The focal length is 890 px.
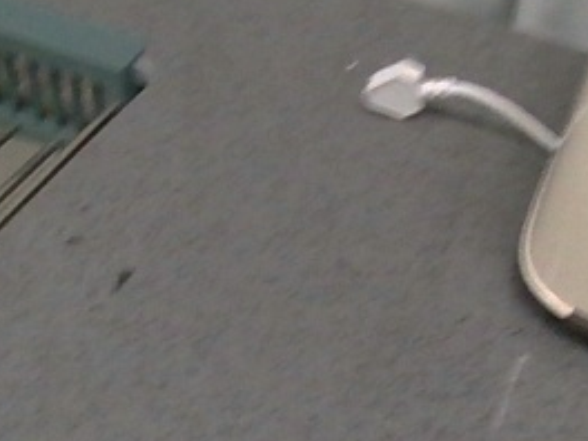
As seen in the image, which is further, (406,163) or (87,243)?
(406,163)

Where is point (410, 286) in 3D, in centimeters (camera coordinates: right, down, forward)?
(6.1, 3.5, 46.4)

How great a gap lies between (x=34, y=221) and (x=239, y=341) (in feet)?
0.454

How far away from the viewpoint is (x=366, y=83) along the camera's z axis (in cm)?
61.1

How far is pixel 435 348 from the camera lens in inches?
17.04

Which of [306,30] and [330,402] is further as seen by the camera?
[306,30]

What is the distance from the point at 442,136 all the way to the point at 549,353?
180 mm

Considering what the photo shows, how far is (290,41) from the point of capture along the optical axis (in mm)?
649

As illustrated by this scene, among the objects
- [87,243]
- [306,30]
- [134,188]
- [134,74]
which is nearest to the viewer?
[87,243]

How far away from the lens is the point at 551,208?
42.5 centimetres

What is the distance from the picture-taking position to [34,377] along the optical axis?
0.405 metres

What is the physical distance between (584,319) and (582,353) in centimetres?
2.2

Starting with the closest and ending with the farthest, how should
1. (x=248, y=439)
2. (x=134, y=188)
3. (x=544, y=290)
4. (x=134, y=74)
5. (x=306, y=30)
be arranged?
1. (x=248, y=439)
2. (x=544, y=290)
3. (x=134, y=188)
4. (x=134, y=74)
5. (x=306, y=30)

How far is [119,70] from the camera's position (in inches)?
23.23

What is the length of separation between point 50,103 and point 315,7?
8.13 inches

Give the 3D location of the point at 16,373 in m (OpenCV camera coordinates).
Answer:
(-0.127, 0.070, 0.406)

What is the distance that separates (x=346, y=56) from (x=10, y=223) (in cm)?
26.7

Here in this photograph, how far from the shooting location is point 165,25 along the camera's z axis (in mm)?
656

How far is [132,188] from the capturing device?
1.679 ft

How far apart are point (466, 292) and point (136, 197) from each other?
0.190m

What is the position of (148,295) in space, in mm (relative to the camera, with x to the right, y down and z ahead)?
(-73, 38, 449)

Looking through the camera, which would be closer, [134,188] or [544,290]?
[544,290]

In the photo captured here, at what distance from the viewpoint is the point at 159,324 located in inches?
17.06
